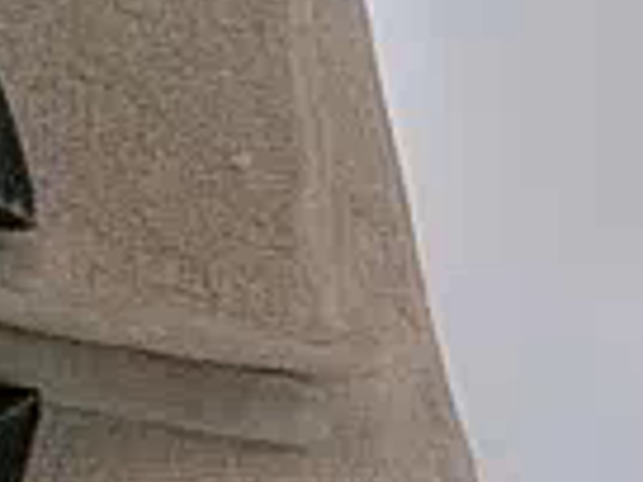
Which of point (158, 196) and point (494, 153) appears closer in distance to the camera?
point (158, 196)

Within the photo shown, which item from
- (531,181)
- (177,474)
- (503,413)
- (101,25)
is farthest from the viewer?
(531,181)

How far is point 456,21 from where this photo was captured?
0.376 metres

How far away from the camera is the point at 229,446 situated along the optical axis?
0.763 feet

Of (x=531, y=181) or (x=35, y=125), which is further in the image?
(x=531, y=181)

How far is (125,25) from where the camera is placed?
262mm

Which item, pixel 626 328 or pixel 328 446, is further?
pixel 626 328

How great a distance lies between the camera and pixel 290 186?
271 mm

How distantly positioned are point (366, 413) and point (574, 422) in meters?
0.102

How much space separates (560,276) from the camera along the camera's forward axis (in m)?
0.355

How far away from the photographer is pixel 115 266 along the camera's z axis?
227 millimetres

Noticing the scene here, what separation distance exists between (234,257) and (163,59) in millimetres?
55

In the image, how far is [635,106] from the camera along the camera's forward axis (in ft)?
1.412

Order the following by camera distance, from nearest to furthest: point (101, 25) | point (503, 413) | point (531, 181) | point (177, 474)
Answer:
point (177, 474), point (101, 25), point (503, 413), point (531, 181)

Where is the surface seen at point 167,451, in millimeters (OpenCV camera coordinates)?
(-33, 46, 222)

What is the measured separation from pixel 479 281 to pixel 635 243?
0.097 metres

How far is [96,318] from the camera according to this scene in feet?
0.695

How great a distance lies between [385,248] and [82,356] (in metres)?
0.106

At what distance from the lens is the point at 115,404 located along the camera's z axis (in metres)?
0.215

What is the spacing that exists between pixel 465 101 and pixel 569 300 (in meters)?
0.078

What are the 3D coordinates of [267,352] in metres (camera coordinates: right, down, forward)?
(-0.012, 0.026, 0.242)

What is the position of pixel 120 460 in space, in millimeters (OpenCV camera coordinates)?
(-41, 46, 214)

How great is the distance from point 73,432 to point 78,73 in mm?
86
